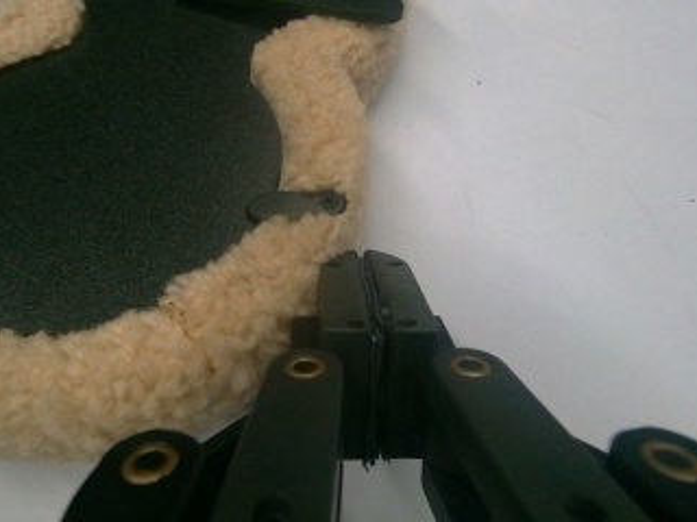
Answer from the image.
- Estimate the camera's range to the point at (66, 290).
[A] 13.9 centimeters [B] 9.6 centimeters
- B
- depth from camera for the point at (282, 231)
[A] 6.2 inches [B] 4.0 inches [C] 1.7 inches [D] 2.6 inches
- B
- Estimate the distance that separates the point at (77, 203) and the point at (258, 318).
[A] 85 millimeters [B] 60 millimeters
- B
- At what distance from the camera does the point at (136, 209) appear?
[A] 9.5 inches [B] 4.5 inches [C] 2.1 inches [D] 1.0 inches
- B
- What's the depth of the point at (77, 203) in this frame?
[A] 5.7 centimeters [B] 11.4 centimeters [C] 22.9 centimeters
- B
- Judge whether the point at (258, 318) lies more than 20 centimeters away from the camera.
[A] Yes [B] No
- B
